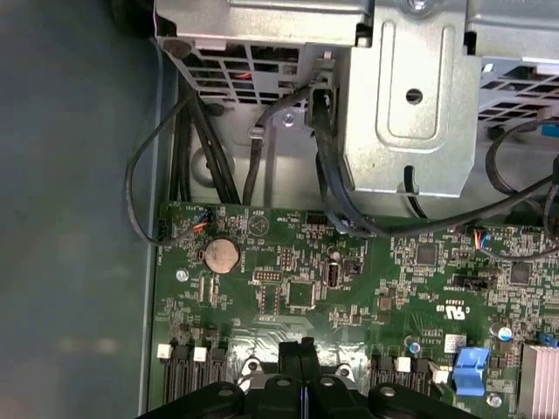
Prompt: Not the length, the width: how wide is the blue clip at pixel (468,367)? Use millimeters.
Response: roughly 17 mm

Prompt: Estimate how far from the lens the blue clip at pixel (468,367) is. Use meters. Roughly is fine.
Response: 0.21 m or so.

